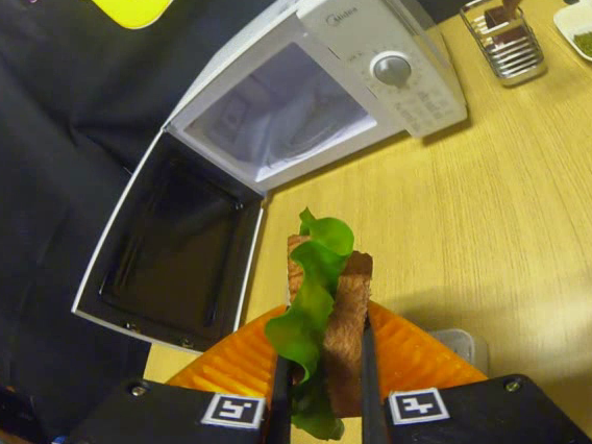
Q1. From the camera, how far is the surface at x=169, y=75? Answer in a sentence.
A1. Looking through the camera, the surface at x=169, y=75 is about 74.7 centimetres away.

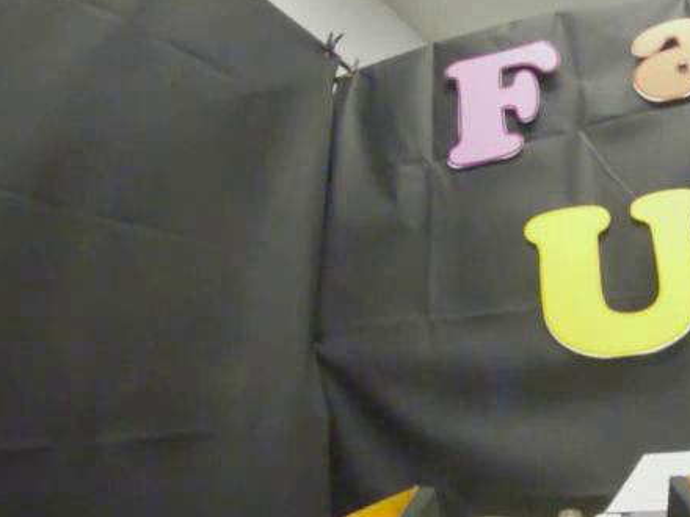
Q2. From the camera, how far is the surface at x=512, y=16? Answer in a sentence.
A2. Looking through the camera, the surface at x=512, y=16 is about 258.8 centimetres away.

